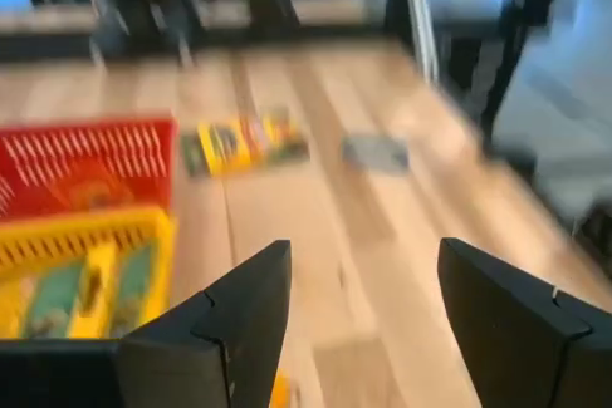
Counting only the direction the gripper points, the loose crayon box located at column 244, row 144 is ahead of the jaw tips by 29 cm.
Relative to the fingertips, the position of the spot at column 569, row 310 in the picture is lower.
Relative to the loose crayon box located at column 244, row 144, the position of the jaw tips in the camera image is lower.
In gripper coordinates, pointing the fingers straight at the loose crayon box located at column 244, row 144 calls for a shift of 10 cm to the left and 4 cm down.
